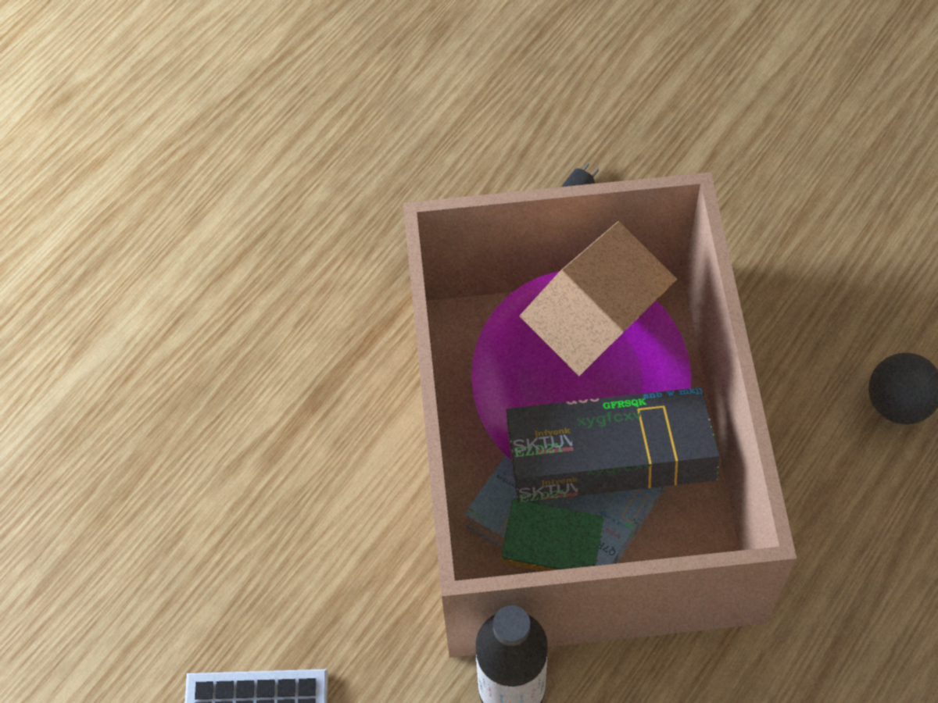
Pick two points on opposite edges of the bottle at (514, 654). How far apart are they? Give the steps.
Actual size: about 5.9 cm
Edges: (476, 654), (546, 654)
Size in pixels = 546 - 476 = 70 px
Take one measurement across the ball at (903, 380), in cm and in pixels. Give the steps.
Actual size: about 6.9 cm
Edges: (903, 353), (903, 423)
Size in pixels = 423 - 353 = 70 px
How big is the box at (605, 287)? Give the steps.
Actual size: about 13.3 cm
Edges: (548, 345), (645, 248)
Size in pixels = sqrt((645 - 548)^2 + (345 - 248)^2) = 137 px
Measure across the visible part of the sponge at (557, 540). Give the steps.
Actual size: about 8.7 cm
Edges: (505, 530), (598, 548)
Size in pixels = sqrt((598 - 505)^2 + (548 - 530)^2) = 95 px
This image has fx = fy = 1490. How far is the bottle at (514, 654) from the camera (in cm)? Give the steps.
Distance = focal length * actual size / size in pixels = 1490 * 5.9 / 70 = 125.6 cm
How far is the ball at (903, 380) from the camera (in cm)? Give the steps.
Distance = focal length * actual size / size in pixels = 1490 * 6.9 / 70 = 146.9 cm
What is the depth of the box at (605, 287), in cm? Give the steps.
Distance = focal length * actual size / size in pixels = 1490 * 13.3 / 137 = 144.6 cm
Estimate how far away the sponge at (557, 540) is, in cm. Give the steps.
Distance = focal length * actual size / size in pixels = 1490 * 8.7 / 95 = 136.5 cm
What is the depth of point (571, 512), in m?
1.373
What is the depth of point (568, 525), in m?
1.370
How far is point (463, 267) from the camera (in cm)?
152.8
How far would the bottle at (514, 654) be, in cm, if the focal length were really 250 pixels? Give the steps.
Distance = focal length * actual size / size in pixels = 250 * 5.9 / 70 = 21.1 cm
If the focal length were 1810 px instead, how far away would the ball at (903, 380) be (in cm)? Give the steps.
Distance = focal length * actual size / size in pixels = 1810 * 6.9 / 70 = 178.4 cm
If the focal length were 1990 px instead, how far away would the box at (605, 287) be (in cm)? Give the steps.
Distance = focal length * actual size / size in pixels = 1990 * 13.3 / 137 = 193.2 cm
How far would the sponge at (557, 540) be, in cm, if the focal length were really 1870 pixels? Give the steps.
Distance = focal length * actual size / size in pixels = 1870 * 8.7 / 95 = 171.3 cm
